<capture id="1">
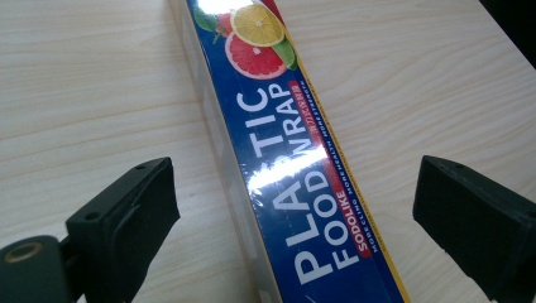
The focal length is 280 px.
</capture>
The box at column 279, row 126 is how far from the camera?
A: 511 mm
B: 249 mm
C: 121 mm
C

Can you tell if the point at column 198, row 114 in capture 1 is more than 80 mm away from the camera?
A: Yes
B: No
A

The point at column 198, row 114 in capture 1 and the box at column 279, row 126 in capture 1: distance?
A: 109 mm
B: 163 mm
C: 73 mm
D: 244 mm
C

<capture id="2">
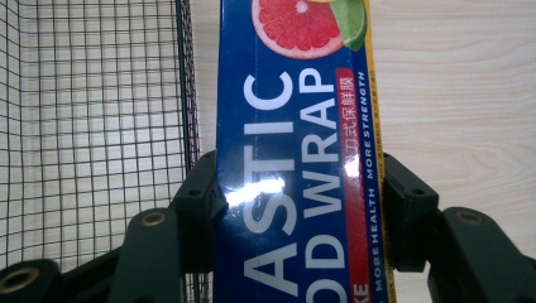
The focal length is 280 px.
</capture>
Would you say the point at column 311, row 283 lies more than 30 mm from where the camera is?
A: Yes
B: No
A

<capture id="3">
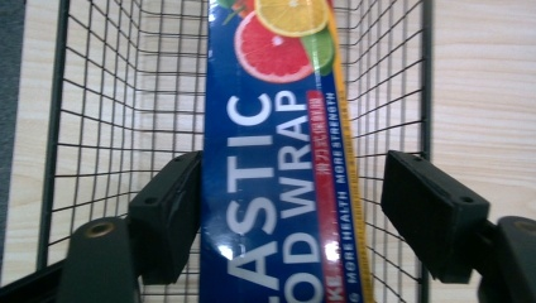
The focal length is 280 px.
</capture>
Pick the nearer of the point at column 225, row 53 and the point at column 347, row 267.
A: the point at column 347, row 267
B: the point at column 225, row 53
A

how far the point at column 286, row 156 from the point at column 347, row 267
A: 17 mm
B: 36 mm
B

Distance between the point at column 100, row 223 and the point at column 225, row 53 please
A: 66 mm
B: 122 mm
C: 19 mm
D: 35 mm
A

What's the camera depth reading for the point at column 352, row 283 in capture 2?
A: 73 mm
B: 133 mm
A

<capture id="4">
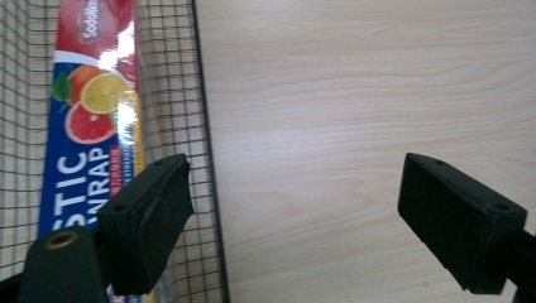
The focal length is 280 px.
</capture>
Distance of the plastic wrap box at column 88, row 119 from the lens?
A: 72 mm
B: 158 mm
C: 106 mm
B

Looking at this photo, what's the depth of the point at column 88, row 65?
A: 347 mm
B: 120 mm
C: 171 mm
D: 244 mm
C

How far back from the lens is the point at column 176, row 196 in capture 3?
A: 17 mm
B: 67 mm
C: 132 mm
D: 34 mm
B

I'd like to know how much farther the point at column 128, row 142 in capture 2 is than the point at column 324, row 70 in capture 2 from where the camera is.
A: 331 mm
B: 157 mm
B

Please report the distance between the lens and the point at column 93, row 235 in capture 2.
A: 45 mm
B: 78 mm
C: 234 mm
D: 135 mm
C

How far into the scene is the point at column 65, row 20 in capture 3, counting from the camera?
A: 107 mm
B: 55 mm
A

